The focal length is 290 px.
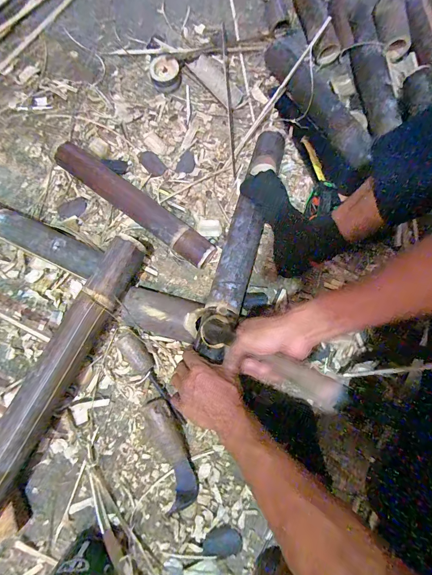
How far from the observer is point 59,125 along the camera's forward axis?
668 millimetres

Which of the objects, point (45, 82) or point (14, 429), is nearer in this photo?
point (14, 429)

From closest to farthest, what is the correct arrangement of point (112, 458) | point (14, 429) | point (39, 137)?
point (14, 429) → point (112, 458) → point (39, 137)

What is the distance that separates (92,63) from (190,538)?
41.81 inches

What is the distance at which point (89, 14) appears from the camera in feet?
2.364

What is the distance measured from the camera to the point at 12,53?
0.692m

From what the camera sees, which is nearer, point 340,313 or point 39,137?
point 340,313

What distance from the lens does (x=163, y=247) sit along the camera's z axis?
0.624 metres

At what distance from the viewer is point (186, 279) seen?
2.015 feet

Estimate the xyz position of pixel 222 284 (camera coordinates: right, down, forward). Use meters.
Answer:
(0.012, -0.006, 0.526)

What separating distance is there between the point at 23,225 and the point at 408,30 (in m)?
0.963

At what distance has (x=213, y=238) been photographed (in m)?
0.625

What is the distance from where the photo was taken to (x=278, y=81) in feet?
2.346

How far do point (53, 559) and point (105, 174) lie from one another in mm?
709

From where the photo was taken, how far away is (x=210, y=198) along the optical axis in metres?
0.649

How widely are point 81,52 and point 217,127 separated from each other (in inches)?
15.58

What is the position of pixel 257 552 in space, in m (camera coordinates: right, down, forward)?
(0.074, 0.473, 0.522)

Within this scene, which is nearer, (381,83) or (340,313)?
(340,313)

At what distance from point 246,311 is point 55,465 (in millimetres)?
460

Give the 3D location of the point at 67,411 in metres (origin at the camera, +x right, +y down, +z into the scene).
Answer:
(-0.280, 0.232, 0.541)

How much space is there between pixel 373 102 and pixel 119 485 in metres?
1.009

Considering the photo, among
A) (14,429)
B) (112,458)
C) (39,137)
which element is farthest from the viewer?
(39,137)

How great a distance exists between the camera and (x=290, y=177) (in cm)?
67.3
